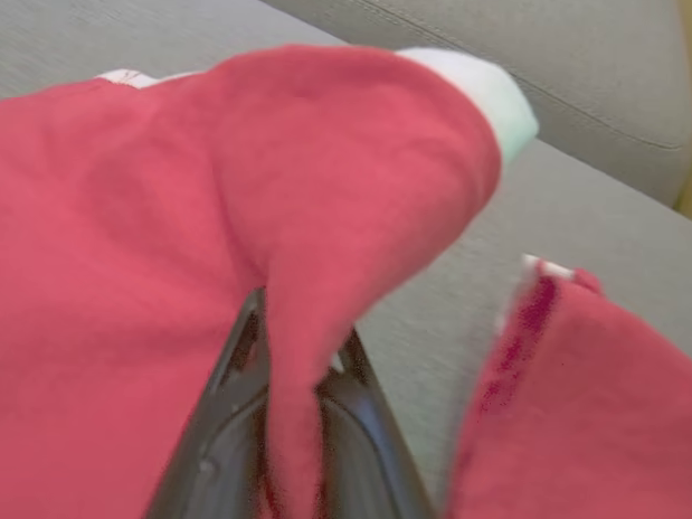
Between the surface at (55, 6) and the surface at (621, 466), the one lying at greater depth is the surface at (55, 6).
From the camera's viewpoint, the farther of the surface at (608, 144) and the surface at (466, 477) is the surface at (608, 144).
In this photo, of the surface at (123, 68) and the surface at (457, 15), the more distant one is the surface at (457, 15).
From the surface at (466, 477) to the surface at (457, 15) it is 15.4 inches.
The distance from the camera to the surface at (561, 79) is 18.3 inches.
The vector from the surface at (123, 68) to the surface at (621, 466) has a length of 9.5 inches.
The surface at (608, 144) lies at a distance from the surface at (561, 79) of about 2.5 inches.
